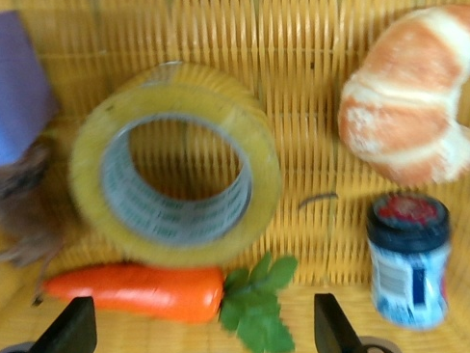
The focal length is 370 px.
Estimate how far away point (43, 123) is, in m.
0.206
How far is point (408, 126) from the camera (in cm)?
17.7
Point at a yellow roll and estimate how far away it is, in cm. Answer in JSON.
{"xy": [161, 230], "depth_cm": 22.1}
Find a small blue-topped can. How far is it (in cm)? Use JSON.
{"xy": [408, 230], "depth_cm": 21.9}
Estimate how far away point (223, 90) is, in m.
0.179
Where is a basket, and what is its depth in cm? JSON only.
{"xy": [282, 11], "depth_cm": 19.8}
